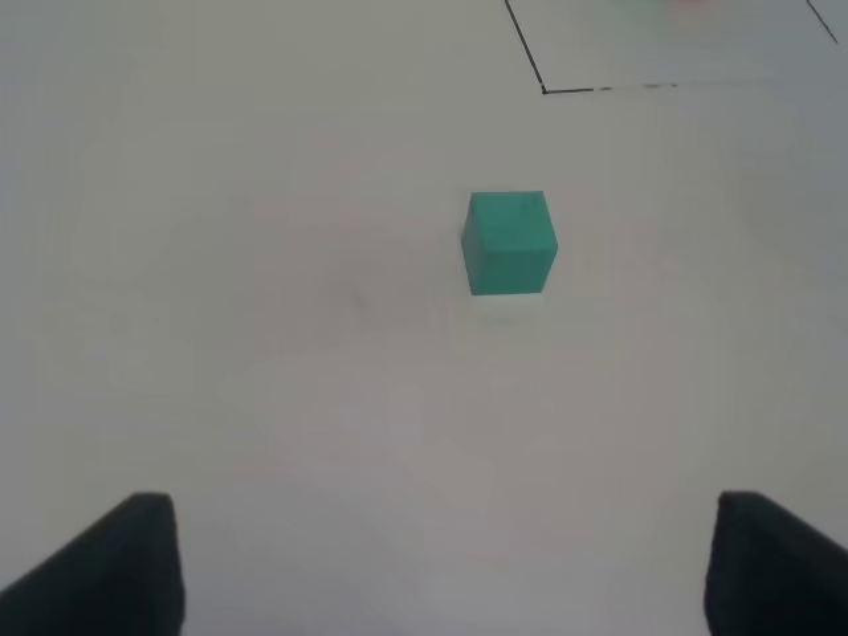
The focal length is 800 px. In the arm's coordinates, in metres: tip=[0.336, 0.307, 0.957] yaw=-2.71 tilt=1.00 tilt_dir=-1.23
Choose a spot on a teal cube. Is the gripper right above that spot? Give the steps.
Teal cube: at (510, 245)
Where the gripper would land: below the image
Gap right in the image: about 0.063 m
Gap up in the image: about 0.209 m
Image right, in the arm's axes = (cos(yaw), sin(yaw)) = (cos(-2.71), sin(-2.71)) = (-0.908, -0.418)
Image up, in the arm's axes = (-sin(yaw), cos(yaw)) = (0.418, -0.908)
Move = gap right * image right + gap up * image up = 0.063 * (-0.908, -0.418) + 0.209 * (0.418, -0.908) = (0.030, -0.216) m
New position = tip + move = (0.336, 0.307) + (0.030, -0.216) = (0.366, 0.091) m
Length of the move = sqrt(0.030^2 + (-0.216)^2) = 0.218 m
Lined up (within 0.02 m)? 0.218 >= 0.02, so no
